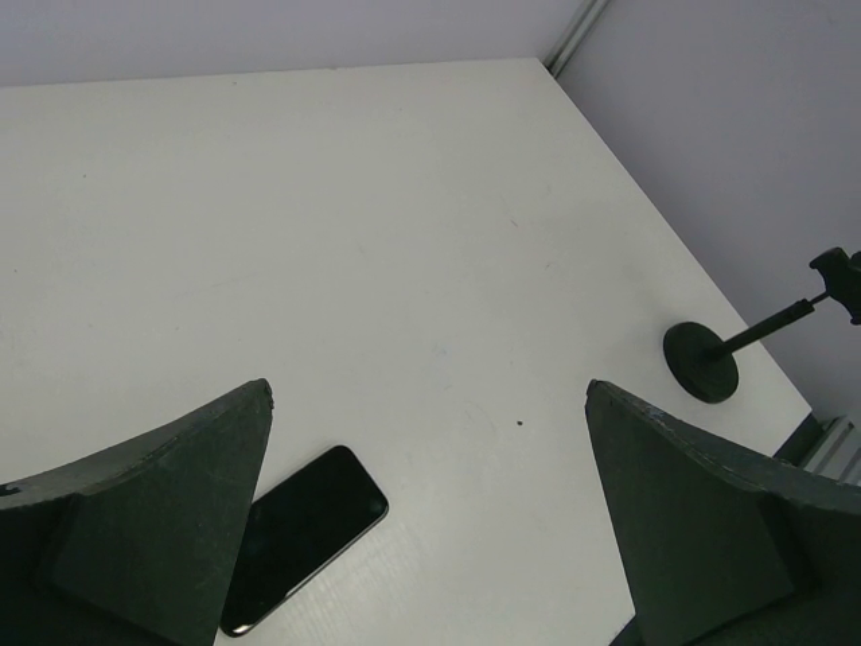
Is the gripper going to be short of the phone even after moving 40 millimeters in the direction it points? Answer: Yes
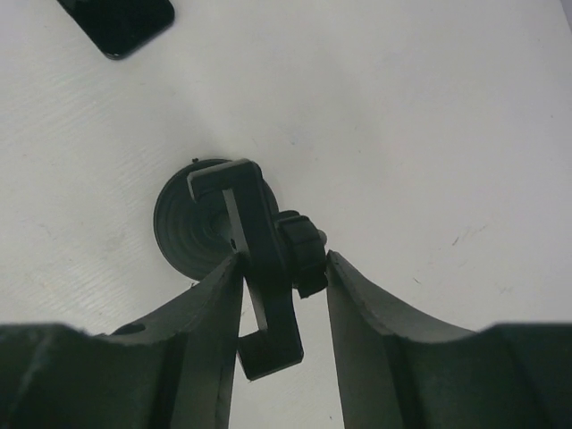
Is the gripper going to be short of the phone even after moving 300 millimeters in the direction it points? Answer: No
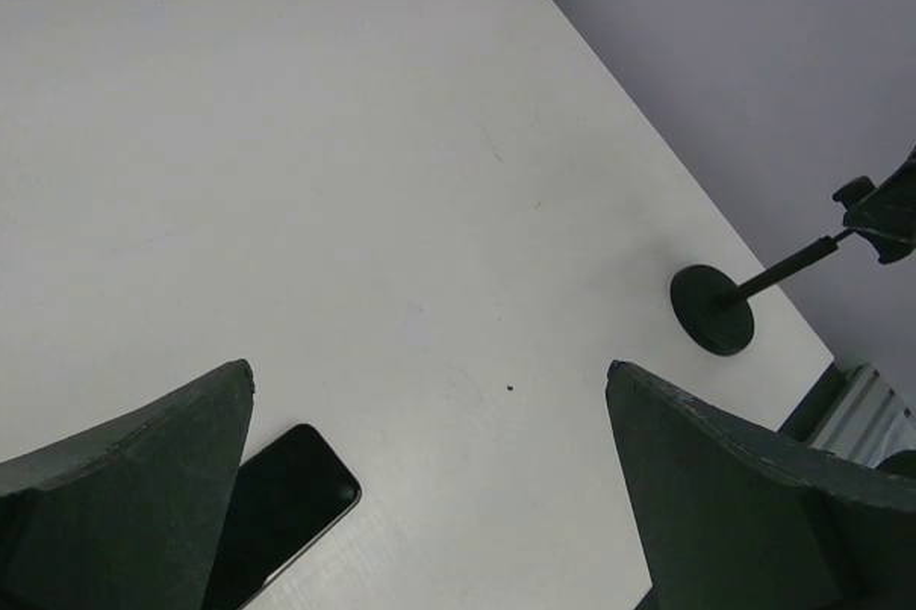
Is the gripper going to be short of the phone even after moving 50 millimeters in the direction it points? Answer: Yes
